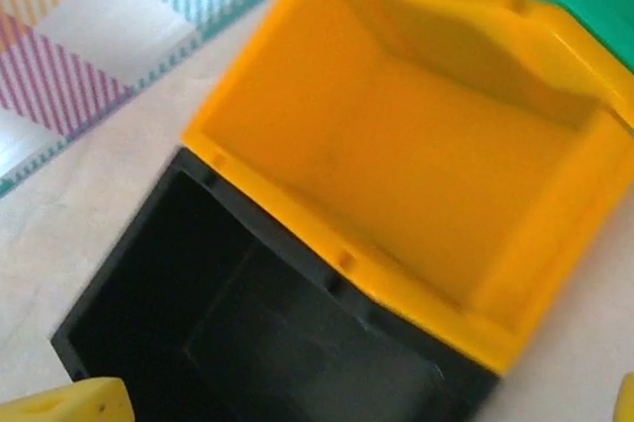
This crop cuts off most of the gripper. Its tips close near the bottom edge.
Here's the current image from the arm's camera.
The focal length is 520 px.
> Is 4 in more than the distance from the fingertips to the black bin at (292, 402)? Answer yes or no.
No.
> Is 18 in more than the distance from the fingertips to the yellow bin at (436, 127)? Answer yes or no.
Yes.
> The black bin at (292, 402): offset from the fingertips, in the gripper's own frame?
Left: 1.5 in; down: 5.4 in; forward: 5.1 in.
